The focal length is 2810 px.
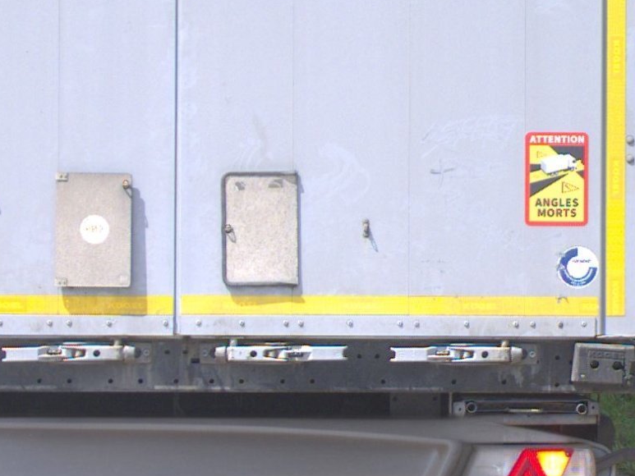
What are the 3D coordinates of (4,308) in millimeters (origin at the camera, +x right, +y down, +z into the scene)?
(-825, 184, 7443)

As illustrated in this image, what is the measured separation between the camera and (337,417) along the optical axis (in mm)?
11138

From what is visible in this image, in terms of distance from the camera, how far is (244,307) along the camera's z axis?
7.45 metres

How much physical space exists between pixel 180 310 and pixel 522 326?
2.98 ft

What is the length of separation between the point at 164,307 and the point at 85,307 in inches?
8.3

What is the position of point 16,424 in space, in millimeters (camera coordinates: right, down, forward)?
(-972, 600, 9128)

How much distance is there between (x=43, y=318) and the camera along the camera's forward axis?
7490 millimetres

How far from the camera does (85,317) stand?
24.4 feet

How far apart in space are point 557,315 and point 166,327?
41.0 inches

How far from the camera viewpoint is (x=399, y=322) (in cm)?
747

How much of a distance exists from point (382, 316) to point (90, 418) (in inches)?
146

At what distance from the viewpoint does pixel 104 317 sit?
7446mm

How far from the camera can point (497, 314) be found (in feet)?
24.6

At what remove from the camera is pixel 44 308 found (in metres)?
7.45

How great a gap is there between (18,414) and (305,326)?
1.98 meters

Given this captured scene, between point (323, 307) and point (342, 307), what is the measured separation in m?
0.05

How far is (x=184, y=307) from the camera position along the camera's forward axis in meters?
7.46

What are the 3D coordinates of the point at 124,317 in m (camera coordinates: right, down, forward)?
(-0.51, 0.21, 7.45)
